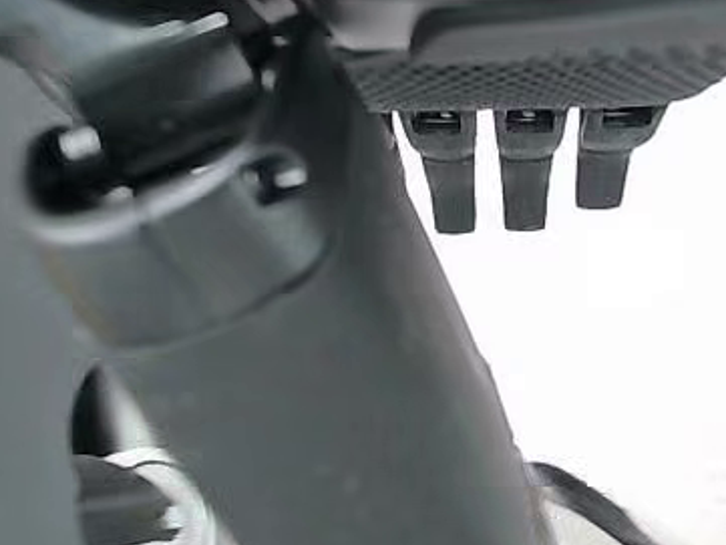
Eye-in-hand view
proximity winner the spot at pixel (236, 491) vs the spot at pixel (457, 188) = spot at pixel (236, 491)
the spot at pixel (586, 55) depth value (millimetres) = 68
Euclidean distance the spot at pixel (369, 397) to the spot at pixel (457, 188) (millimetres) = 99
